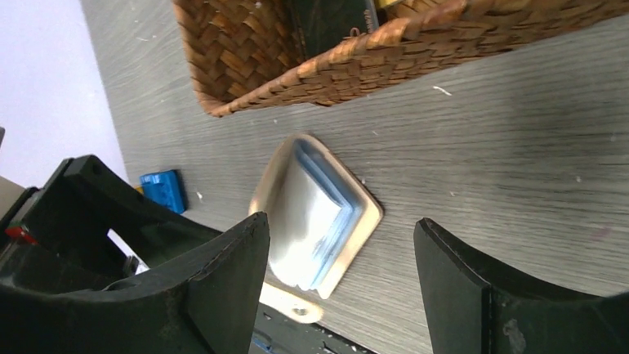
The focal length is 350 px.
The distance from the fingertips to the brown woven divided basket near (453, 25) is 3.5 inches.
